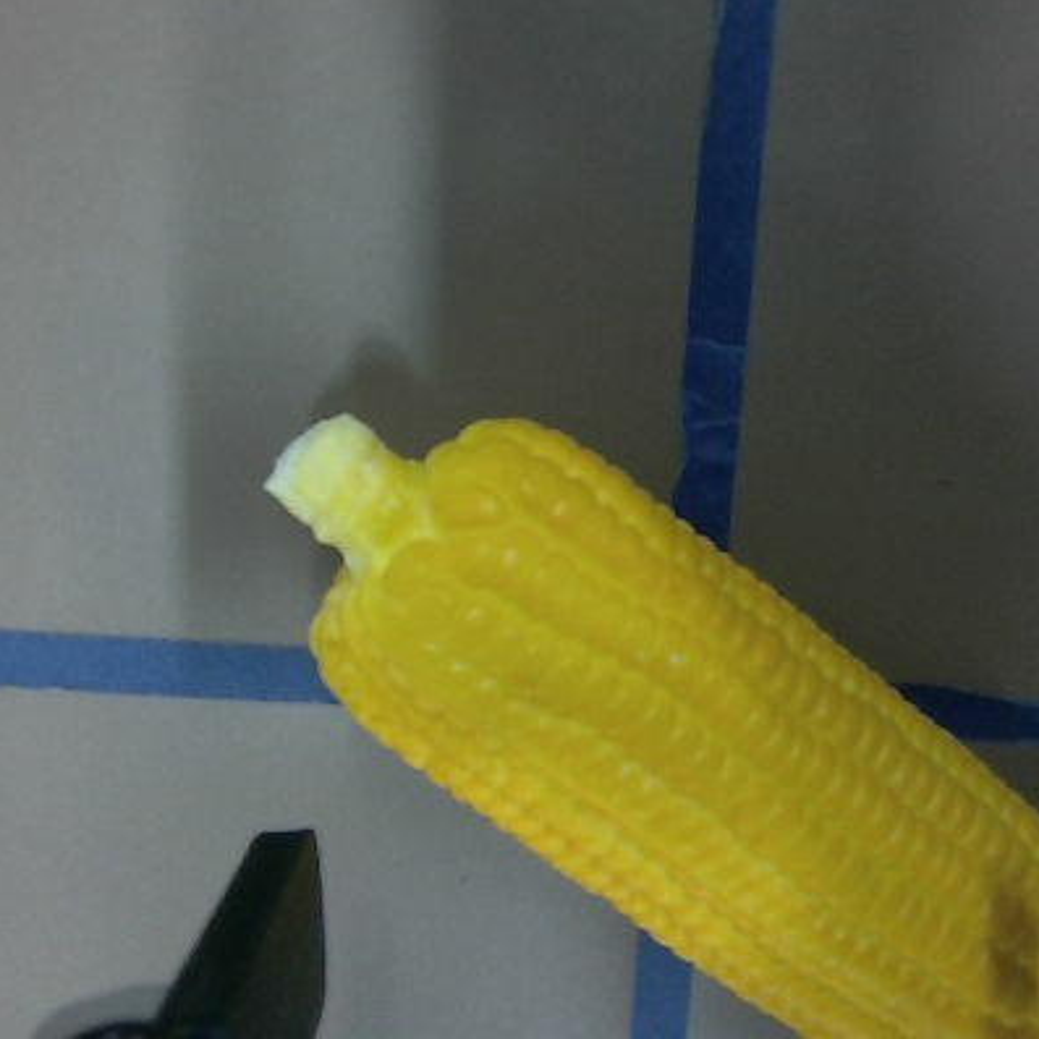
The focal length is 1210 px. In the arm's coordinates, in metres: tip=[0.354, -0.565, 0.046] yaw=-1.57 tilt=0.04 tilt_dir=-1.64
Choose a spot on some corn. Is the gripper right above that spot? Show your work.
Corn: pixel (686, 726)
Going straight down, the gripper lands at: (677, 830)
Offset right in the image ≈ 0.001 m
Offset up in the image ≈ 0.014 m
Image right, in the arm's axes = (cos(yaw), sin(yaw)) = (cos(-1.57), sin(-1.57)) = (0.001, -1.000)
Image up, in the arm's axes = (-sin(yaw), cos(yaw)) = (1.000, 0.001)
Move = offset right × image right + offset up × image up = 0.001 × (0.001, -1.000) + 0.014 × (1.000, 0.001) = (0.014, -0.001) m
Target = tip + move = (0.354, -0.565) + (0.014, -0.001) = (0.368, -0.566) m
Length of the move = √(0.014² + (-0.001)²) = 0.014 m
Lined up (within 0.02 m)? 0.014 < 0.02, so yes
